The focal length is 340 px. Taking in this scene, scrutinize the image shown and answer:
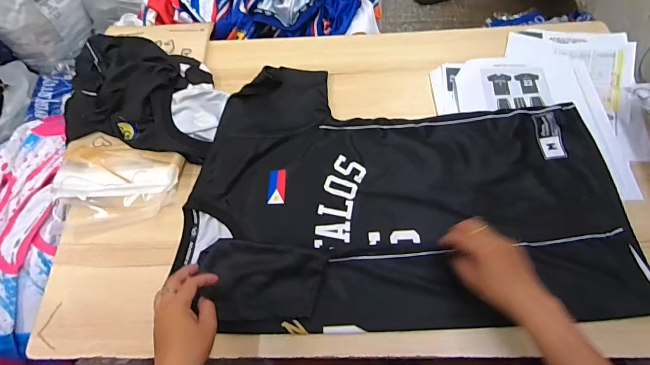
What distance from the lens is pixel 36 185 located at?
2.326ft

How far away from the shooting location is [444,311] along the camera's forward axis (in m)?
0.481

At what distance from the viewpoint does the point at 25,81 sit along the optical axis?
4.988 feet

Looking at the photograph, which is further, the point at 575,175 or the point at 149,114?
the point at 149,114

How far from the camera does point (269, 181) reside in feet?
1.949

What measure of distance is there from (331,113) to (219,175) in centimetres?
22.6

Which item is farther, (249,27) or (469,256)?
(249,27)

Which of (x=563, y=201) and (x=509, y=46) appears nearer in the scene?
(x=563, y=201)

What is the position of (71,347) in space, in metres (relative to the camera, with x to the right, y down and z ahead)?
(-0.369, 0.240, 0.518)

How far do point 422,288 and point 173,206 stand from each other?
42.1 cm

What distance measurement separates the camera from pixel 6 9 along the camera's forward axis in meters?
1.445

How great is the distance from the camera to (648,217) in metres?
0.495

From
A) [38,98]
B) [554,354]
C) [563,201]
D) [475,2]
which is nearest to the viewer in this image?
[554,354]

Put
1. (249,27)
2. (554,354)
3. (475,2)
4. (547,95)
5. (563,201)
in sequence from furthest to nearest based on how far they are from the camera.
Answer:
(475,2)
(249,27)
(547,95)
(563,201)
(554,354)

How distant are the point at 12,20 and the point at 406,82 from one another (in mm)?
1715

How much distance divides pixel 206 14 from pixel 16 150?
0.547m

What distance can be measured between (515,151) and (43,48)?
6.296 feet

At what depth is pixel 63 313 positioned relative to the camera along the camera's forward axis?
53.8 centimetres

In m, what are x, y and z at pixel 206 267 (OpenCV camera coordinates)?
(-0.176, 0.127, 0.522)

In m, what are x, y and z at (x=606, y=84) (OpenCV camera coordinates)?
(0.507, -0.176, 0.602)

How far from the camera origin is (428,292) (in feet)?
1.615

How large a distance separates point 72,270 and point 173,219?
169mm

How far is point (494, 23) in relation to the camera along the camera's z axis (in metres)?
1.675
